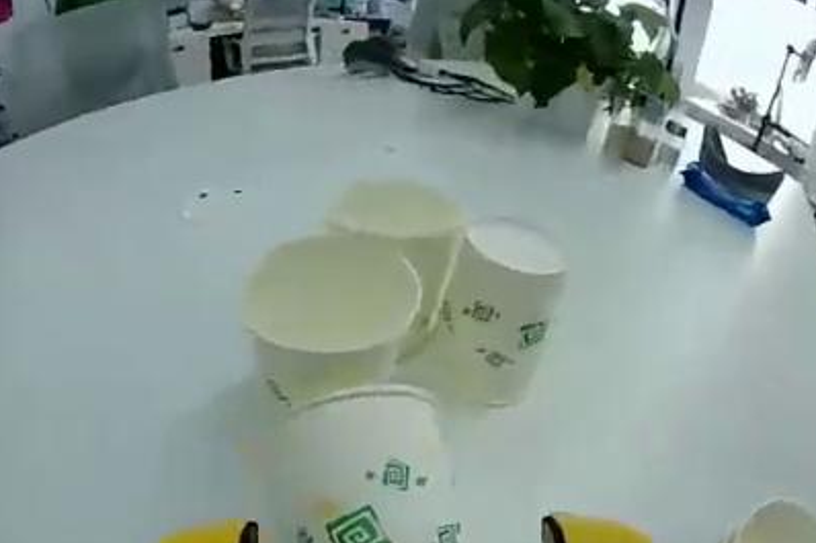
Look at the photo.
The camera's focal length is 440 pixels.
Query: The upright cup located at (331, 314) won't move. To reach it, does the tipped paper cup located at (374, 517) go up or down in the image?
Result: Up
Query: To drag the potted plant across to the upright cup located at (331, 314), does it go up or down in the image?
Result: Down
Query: If the tipped paper cup located at (374, 517) were picked up and set down at the potted plant, which way would it have moved across the image: left or right?
Result: Right
Query: In terms of width, is the upright cup located at (331, 314) smaller than 6 inches?
Result: Yes
Query: which direction in depth does the upright cup located at (331, 314) travel to get to the potted plant: farther from the camera or closer to it?
Result: Farther
Query: Is the potted plant a place that the tipped paper cup located at (374, 517) reaches by moving closer to the camera or farther from the camera?
Result: Farther
